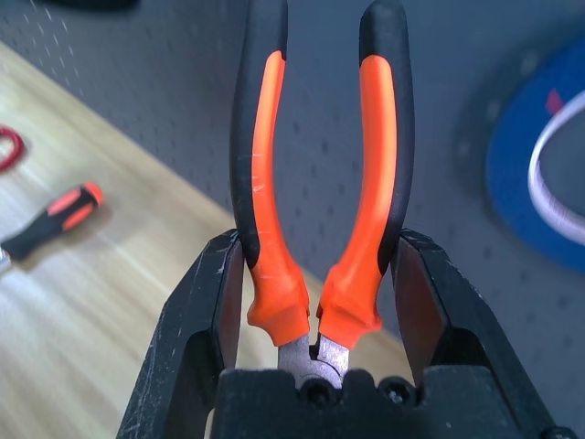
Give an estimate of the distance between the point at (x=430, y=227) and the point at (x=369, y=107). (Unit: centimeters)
approx 14.8 centimeters
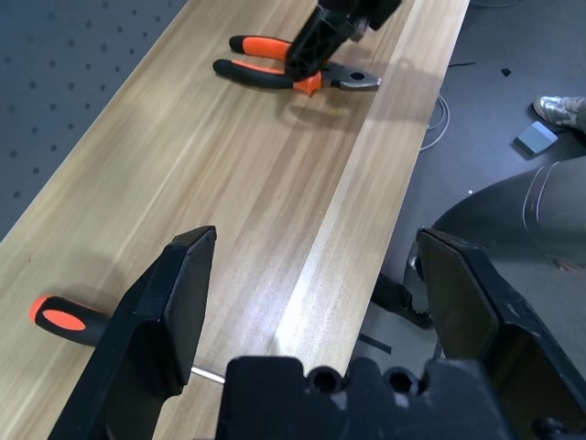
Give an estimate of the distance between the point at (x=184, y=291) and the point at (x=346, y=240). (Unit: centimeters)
approx 19.0 centimeters
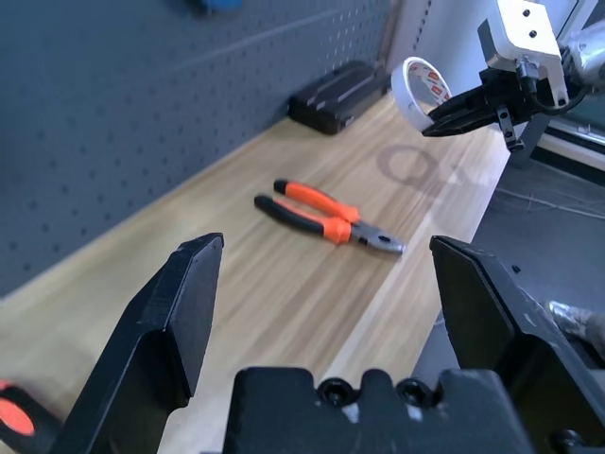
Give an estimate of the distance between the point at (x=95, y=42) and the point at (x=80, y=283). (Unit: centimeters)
approx 18.5 centimeters
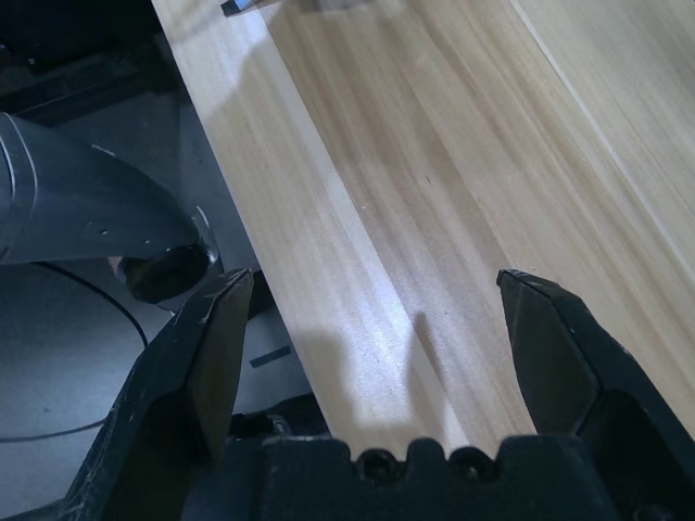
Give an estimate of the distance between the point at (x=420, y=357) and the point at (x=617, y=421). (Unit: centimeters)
approx 11.9 centimeters
